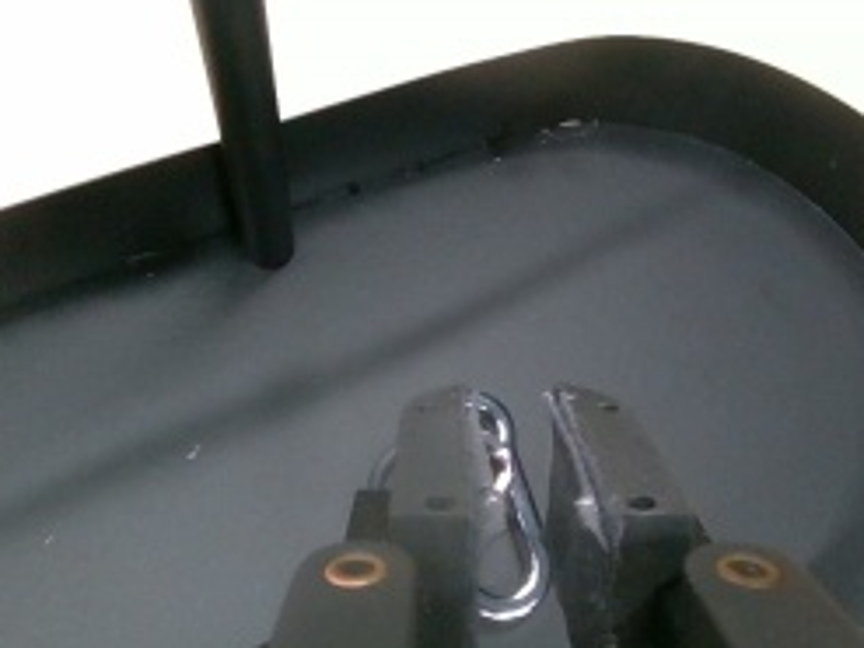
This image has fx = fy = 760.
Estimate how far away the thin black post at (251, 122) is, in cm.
14.2
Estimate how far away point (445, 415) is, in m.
0.10
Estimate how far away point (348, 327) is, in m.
0.18
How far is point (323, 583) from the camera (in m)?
0.07
